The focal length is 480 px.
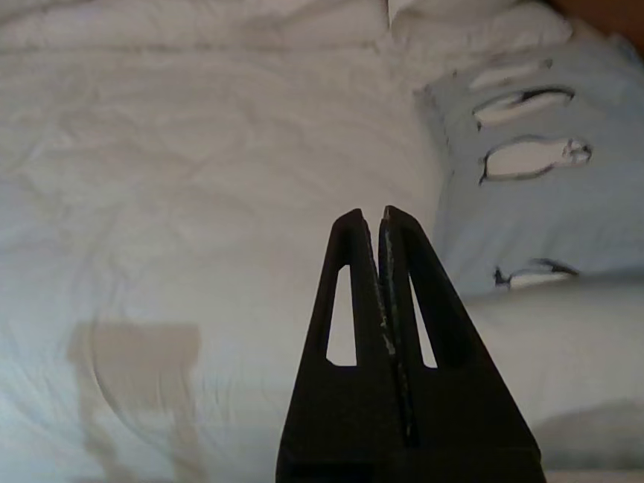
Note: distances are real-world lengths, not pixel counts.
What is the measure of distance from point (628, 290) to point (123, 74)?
3.602ft

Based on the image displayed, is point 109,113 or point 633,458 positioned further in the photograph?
point 109,113

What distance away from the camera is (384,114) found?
0.91m

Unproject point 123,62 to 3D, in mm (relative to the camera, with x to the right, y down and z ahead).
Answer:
(-482, -436, 1180)

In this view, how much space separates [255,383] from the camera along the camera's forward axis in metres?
0.49

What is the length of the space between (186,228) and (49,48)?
92.8 cm

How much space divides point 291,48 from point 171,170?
60.3 cm

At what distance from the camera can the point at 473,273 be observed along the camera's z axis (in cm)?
49.6

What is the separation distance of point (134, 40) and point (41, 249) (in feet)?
2.70

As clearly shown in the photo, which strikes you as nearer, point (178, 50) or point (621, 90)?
point (621, 90)

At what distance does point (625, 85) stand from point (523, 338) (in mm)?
346

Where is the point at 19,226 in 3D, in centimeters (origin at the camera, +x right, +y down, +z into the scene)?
(-41.0, -2.0, 66.3)

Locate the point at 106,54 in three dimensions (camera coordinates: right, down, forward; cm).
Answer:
(-54.1, -46.8, 121.6)

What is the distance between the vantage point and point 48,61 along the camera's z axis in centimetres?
119.0

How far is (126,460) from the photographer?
1.773 feet

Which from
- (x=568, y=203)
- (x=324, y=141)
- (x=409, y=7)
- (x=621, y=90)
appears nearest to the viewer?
(x=568, y=203)

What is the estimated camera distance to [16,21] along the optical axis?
1221 millimetres

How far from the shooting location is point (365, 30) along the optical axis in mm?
1198

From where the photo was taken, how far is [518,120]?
0.58 meters

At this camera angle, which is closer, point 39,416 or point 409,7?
point 39,416

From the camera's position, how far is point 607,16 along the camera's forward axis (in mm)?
912

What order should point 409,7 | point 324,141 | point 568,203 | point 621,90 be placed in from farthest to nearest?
point 409,7 > point 324,141 > point 621,90 > point 568,203

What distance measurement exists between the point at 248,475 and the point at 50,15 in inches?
49.48
